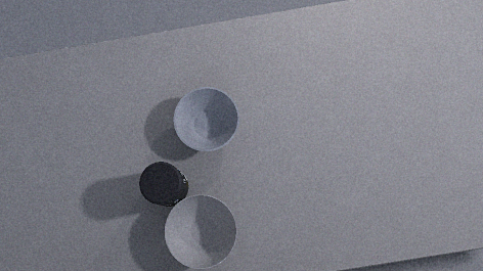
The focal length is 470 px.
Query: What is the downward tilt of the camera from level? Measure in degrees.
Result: Approximately 80°
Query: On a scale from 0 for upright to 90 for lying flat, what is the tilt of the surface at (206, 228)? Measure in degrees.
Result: Approximately 90°
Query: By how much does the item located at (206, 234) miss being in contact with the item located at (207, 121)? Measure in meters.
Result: Approximately 0.081 meters
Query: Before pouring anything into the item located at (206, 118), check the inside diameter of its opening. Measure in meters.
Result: Approximately 0.117 meters
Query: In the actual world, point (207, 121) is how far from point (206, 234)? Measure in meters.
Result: Approximately 0.220 meters
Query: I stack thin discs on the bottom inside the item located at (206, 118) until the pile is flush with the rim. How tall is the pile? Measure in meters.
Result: Approximately 0.051 meters
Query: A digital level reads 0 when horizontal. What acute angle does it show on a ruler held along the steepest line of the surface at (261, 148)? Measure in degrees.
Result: Approximately 0°
